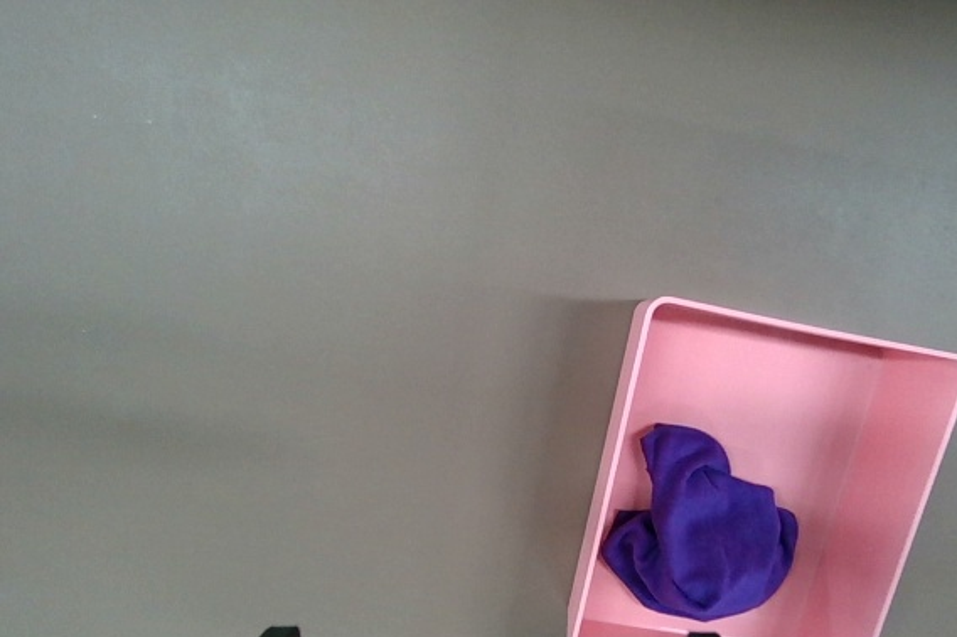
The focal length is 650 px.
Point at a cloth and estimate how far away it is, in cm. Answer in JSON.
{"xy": [710, 555], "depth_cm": 53.3}
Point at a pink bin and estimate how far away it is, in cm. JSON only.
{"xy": [836, 420], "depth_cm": 57.7}
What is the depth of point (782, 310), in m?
0.552
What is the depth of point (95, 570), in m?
0.593
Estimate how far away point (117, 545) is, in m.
0.588
